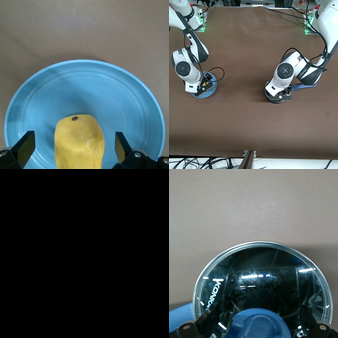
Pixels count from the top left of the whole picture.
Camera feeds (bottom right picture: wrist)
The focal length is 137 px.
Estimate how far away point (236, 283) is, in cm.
16.3
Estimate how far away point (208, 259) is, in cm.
25.0
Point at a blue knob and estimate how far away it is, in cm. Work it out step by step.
Location: (261, 325)
Endpoints: (232, 323), (285, 323)
Size in pixels = 285 - 232 = 53 px
Actual size ~ 5.0 cm
Depth = focal length * actual size / size in pixels = 137 * 5.0 / 53 = 12.9 cm
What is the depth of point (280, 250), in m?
0.161
